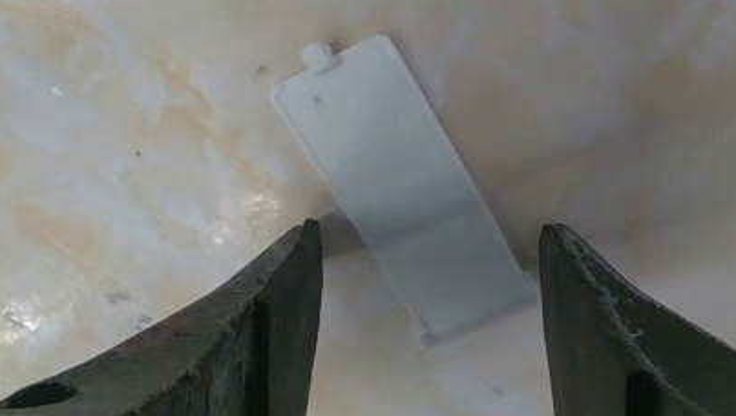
**Question:** Point <95, 270> is how far from the camera (inches)? Reply in plain English.
**Answer:** Maybe 6.4 inches.

**Question:** Please tell me the depth of point <651, 8> as seen from the camera. (Unit: inches) Reply in plain English.
**Answer:** Around 4.9 inches.

**Question:** If you stretched a string from point <389, 298> straight to point <220, 31>, how long would it be (inches)? Reply in plain English.
**Answer:** Best guess: 2.4 inches.

**Question:** camera distance: point <220, 31> less than point <72, 212>?
**Answer:** yes

**Question:** I need the actual distance from point <72, 212> to point <95, 270>, not the on-screen one. (Unit: inches) Reply in plain English.
**Answer:** It comes to 0.5 inches.

**Question:** I need to know: is point <464, 154> over 10 inches from the camera?
**Answer:** no

**Question:** If I'm looking through this camera, how far away is point <389, 298> (inches)? Reply in plain English.
**Answer:** About 6.3 inches.

